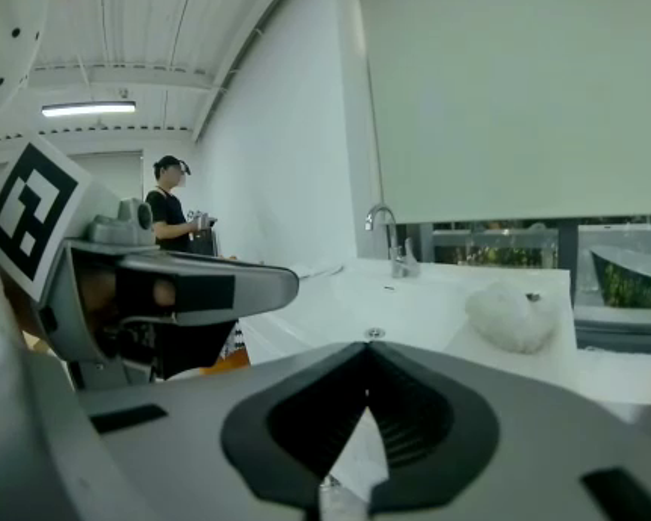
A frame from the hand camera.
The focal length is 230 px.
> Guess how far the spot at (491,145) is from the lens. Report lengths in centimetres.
57.7 cm
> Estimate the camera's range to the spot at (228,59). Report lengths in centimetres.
171.6 cm
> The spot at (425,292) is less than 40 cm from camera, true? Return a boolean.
False
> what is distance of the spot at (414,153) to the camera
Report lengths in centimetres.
82.3 cm
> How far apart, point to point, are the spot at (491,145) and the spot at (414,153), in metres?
0.320 m
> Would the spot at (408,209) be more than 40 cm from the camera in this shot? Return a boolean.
True
